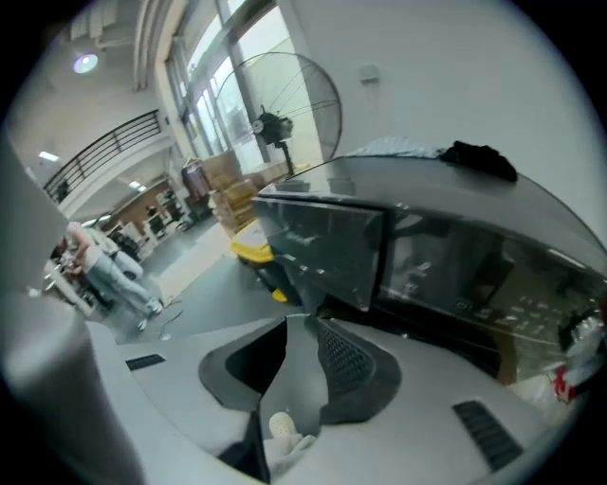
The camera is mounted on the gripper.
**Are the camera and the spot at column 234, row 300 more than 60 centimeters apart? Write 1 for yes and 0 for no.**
1

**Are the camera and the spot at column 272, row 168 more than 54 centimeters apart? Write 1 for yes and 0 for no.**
1

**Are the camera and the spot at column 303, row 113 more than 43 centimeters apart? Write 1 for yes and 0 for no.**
1

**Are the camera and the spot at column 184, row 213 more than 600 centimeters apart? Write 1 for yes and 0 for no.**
0

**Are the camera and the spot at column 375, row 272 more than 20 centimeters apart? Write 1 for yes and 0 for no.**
0

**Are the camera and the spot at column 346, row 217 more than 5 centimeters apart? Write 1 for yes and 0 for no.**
1

